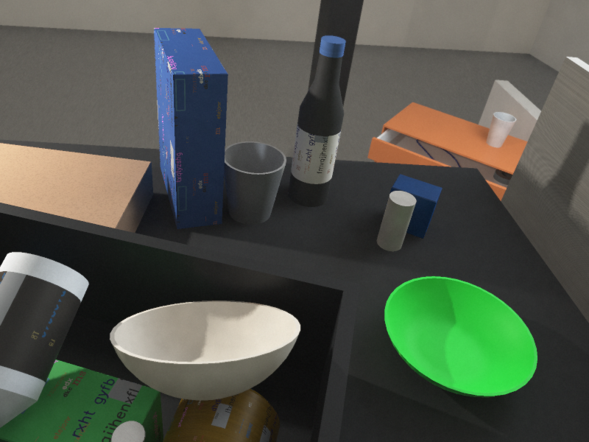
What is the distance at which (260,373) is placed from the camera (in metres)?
0.33

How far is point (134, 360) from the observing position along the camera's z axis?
0.32 meters

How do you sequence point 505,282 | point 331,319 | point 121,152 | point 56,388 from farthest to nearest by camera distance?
point 121,152, point 505,282, point 331,319, point 56,388

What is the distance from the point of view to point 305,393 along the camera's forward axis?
0.47 metres

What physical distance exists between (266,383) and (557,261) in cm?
54.2

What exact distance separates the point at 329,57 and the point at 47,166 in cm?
37.9

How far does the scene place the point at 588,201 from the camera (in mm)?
719

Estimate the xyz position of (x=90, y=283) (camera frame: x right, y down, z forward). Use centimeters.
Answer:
(-19.7, 6.1, 48.0)

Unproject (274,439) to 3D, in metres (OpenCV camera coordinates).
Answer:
(-0.015, 0.165, 0.377)

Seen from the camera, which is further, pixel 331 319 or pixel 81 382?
pixel 331 319

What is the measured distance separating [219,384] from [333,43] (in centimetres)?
43.2

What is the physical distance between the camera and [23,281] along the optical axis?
338 millimetres

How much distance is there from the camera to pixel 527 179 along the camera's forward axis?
865mm

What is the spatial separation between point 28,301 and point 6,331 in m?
0.02

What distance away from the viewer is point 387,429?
1.494 ft

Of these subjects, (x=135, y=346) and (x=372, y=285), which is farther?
(x=372, y=285)

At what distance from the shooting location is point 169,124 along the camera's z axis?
0.59 metres
